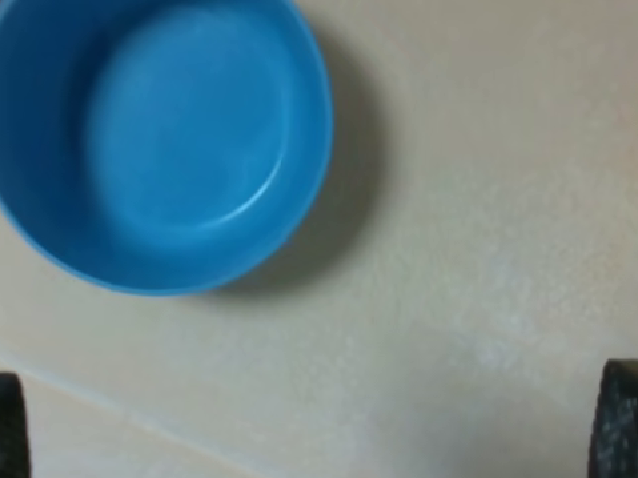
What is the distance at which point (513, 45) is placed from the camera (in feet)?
0.997

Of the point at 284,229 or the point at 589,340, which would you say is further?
the point at 589,340

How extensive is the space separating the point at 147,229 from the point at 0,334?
72 mm

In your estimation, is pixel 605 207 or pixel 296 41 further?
pixel 605 207

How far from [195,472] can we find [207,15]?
179mm

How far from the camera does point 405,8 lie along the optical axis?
0.982 feet

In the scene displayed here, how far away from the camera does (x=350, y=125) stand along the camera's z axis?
12.06 inches

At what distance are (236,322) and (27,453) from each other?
19.7 cm

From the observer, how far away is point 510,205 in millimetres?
315

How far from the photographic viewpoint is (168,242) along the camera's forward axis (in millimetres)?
306

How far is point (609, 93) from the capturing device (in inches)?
12.17

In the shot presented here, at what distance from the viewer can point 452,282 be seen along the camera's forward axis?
1.048 ft

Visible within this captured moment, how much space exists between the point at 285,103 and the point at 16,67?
0.095 meters

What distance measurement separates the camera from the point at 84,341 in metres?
0.317

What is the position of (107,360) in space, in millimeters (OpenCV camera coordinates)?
(-83, 48, 318)

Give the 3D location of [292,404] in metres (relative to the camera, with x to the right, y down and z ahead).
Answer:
(-0.011, 0.066, 0.325)

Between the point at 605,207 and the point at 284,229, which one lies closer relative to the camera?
the point at 284,229

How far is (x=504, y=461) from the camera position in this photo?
33.3 cm

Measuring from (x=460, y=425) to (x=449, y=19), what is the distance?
15.8cm

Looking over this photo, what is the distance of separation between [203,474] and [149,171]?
0.124 m

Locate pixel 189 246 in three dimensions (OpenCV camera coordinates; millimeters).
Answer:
(-49, 3, 304)
